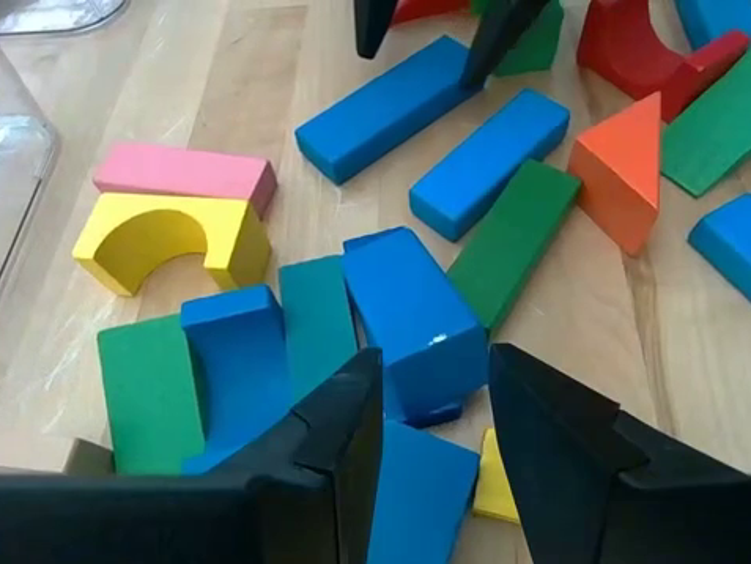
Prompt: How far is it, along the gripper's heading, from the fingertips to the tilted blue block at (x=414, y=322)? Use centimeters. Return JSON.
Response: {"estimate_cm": 3.8}

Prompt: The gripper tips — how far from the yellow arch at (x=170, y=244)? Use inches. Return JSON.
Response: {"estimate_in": 5.3}

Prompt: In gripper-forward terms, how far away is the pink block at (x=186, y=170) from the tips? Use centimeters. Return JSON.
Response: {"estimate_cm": 11.7}

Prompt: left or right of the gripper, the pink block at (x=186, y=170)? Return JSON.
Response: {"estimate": "left"}

